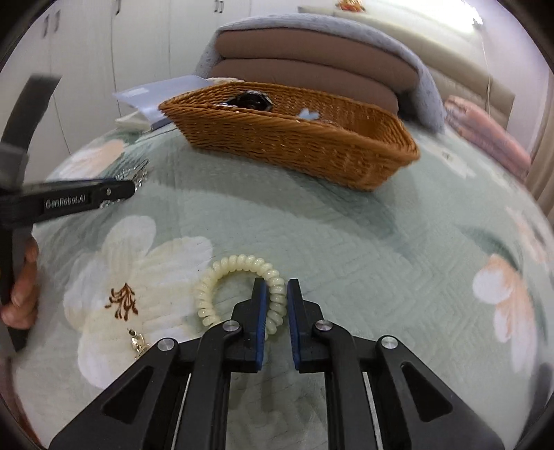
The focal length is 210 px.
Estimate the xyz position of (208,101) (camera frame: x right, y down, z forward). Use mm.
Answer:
(-100, -193, 264)

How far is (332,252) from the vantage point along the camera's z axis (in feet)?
0.49

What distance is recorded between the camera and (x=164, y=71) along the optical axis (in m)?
0.89

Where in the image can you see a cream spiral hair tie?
(222, 273)

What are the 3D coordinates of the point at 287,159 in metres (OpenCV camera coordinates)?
(0.012, -0.072, 0.209)

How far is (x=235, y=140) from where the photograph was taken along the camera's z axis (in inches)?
8.24

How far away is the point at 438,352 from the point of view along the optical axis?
0.10m

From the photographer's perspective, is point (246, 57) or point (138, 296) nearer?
point (138, 296)

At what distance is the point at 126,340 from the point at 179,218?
0.337ft

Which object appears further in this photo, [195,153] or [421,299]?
[195,153]

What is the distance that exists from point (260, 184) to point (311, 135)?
66 millimetres

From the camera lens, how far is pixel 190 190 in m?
0.18

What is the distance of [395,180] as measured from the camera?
23.0cm

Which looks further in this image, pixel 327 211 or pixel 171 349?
pixel 327 211

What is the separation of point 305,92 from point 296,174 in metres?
0.18

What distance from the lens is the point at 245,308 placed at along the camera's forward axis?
0.307 ft

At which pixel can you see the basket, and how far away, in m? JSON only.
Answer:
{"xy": [294, 145], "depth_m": 0.185}

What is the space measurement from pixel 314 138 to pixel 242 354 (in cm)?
16.1

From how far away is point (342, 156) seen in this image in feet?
0.56
